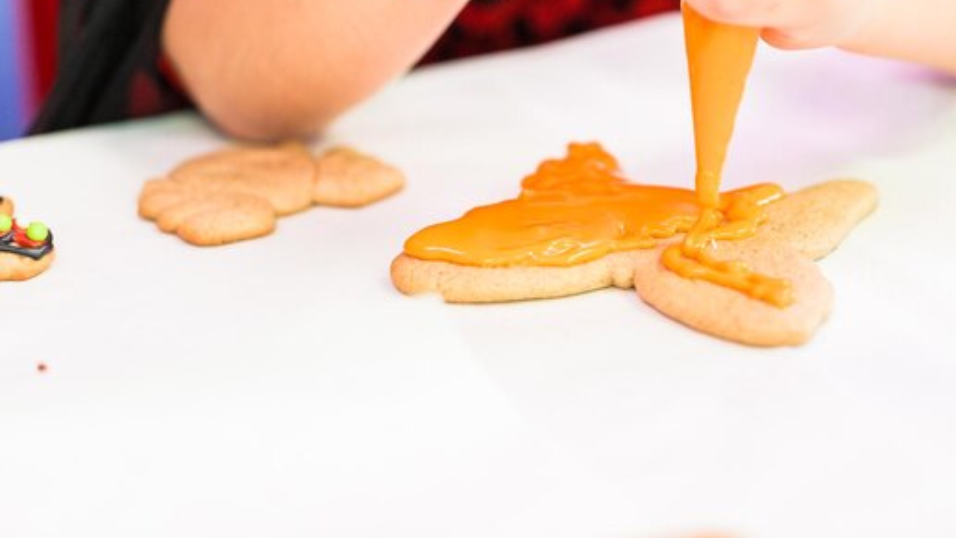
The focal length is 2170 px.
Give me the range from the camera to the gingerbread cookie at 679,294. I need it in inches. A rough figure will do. Roughly 23in.
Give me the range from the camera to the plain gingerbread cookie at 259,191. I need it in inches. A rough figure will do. Roughly 26in.
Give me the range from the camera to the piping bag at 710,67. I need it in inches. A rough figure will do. Roughly 23in.
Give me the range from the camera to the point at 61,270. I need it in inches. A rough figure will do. Roughly 25in.
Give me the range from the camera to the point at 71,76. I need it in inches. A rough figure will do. Roughly 31in.
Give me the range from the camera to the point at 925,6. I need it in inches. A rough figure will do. Roughly 27in.
